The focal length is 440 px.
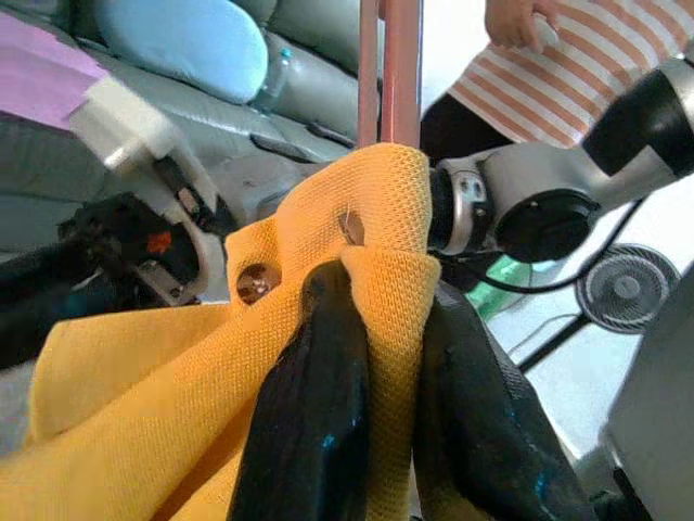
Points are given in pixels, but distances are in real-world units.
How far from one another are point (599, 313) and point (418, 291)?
127.9 cm

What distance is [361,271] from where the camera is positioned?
7.5 centimetres

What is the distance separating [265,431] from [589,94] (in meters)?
1.00

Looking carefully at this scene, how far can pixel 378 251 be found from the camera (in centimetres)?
7.4

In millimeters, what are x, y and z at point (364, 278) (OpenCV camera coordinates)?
(2, 3, 74)

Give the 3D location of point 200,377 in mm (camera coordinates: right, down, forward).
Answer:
(-33, 25, 95)

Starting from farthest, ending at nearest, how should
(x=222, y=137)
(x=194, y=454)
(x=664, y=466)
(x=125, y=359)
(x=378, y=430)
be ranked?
(x=222, y=137)
(x=664, y=466)
(x=125, y=359)
(x=194, y=454)
(x=378, y=430)

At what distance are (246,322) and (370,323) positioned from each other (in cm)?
4.1

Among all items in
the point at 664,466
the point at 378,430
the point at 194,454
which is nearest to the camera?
the point at 378,430

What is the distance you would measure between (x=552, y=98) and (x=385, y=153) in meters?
0.94

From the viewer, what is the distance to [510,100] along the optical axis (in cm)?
90.2

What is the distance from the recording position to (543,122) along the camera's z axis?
88.5 centimetres

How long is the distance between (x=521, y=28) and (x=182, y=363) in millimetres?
904

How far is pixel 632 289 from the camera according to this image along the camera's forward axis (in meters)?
1.12

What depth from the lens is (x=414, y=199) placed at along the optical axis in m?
0.08

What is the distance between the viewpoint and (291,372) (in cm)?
6.3

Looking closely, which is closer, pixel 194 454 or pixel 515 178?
pixel 194 454

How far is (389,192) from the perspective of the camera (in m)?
0.08

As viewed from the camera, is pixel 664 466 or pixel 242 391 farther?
pixel 664 466

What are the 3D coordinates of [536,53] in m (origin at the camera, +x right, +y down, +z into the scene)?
(0.374, -0.419, 0.870)

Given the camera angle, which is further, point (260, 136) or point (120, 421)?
point (260, 136)

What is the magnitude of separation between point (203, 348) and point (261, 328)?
14 mm

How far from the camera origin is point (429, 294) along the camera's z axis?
0.07 m
